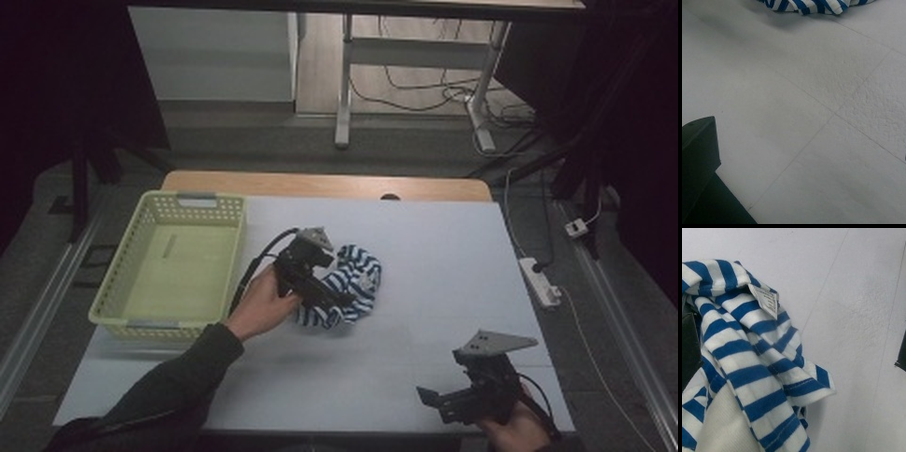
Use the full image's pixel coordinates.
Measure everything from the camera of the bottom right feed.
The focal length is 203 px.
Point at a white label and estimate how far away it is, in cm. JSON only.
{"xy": [763, 299], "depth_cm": 15.0}
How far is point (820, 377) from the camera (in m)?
0.15
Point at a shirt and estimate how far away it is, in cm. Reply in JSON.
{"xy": [748, 350], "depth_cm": 12.5}
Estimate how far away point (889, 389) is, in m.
0.21
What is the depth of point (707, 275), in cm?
14.2
